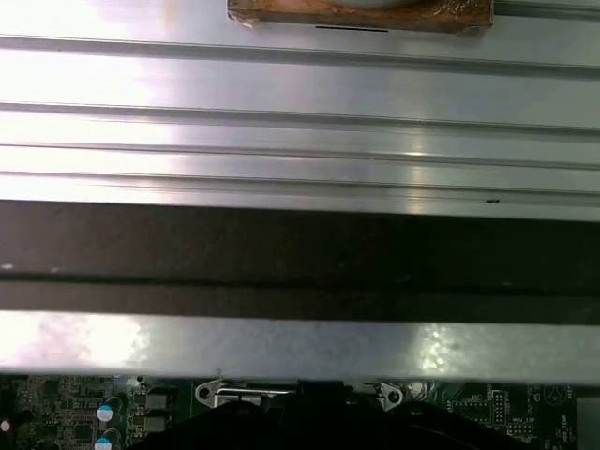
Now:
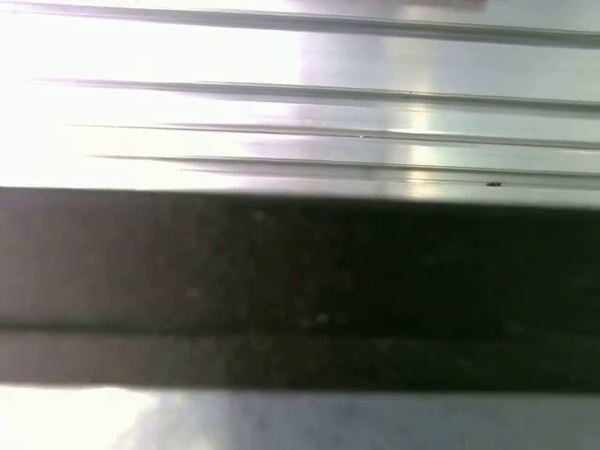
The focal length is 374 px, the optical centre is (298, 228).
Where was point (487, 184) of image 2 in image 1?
[487, 201]
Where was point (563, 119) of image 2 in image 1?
[557, 142]
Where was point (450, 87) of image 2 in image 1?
[451, 114]
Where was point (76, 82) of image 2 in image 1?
[109, 113]
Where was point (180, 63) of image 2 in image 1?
[204, 95]
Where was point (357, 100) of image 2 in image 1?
[366, 127]
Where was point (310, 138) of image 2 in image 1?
[323, 161]
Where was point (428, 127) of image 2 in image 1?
[432, 150]
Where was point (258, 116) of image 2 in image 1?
[275, 142]
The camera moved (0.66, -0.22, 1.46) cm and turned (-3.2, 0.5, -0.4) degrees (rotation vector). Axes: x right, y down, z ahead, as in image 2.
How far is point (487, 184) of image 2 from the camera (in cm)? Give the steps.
In image 1: (487, 201)
Lens distortion: small
With the camera's turn undone = (487, 201) rotated by (3.2, -0.5, 0.4) degrees = (484, 181)
Parallax in x = 484 − 487 = -3 px, too small to triangulate
Depth by eye ≈ 20.7 cm
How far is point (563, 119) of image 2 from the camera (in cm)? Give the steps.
In image 1: (557, 142)
Lens distortion: small
With the camera's turn undone = (557, 142) rotated by (3.2, -0.5, 0.4) degrees = (557, 122)
Parallax in x = 557 − 563 = -6 px, too small to triangulate
Depth by eye ≈ 20.8 cm
